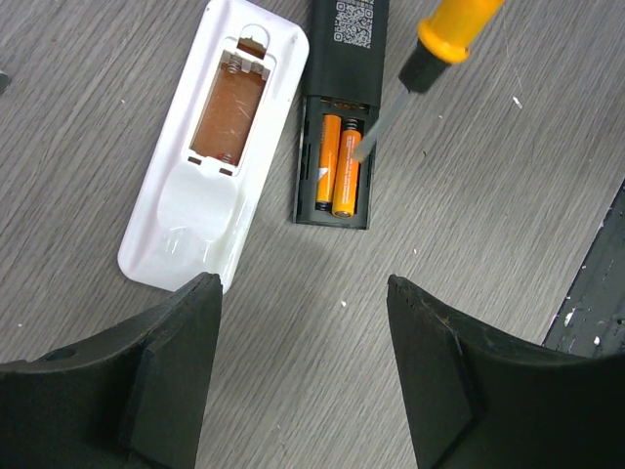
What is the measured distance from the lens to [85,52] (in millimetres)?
166

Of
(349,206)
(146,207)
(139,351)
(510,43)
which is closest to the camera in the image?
(139,351)

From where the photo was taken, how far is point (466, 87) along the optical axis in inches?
8.55

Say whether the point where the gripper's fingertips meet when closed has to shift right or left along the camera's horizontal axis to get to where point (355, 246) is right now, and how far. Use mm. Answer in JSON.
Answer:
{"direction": "right", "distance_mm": 26}

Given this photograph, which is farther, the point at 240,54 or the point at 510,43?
the point at 510,43

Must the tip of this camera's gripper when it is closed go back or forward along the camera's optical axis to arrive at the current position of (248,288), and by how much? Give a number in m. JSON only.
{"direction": "forward", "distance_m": 0.037}

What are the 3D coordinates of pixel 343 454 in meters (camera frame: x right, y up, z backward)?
(0.016, -0.115, -0.201)

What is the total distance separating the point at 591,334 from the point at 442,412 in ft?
0.707

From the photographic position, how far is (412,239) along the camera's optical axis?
0.210 metres

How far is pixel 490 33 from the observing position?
0.221m

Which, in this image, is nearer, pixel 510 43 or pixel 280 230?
pixel 280 230

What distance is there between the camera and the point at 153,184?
158 millimetres

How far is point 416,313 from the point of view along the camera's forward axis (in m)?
0.110

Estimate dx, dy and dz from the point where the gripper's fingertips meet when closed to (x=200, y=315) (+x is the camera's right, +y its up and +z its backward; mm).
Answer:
(-32, -6, 29)

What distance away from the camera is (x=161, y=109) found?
0.573 ft

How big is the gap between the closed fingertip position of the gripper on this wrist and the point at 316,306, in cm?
5.0

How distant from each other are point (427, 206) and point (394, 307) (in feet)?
0.301

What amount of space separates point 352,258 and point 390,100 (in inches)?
3.43

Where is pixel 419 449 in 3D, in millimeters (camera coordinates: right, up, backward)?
(30, -61, -109)

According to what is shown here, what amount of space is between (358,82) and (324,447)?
18.5cm

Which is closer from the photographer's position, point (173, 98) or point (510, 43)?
point (173, 98)

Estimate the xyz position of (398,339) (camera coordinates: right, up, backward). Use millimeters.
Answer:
(29, -35, -131)

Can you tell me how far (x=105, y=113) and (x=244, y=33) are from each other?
7.1cm

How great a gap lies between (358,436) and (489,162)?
0.557 feet

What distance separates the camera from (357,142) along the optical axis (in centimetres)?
18.6

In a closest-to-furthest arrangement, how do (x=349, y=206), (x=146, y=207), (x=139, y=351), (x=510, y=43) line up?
(x=139, y=351) → (x=146, y=207) → (x=349, y=206) → (x=510, y=43)

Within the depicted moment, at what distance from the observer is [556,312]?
0.777ft
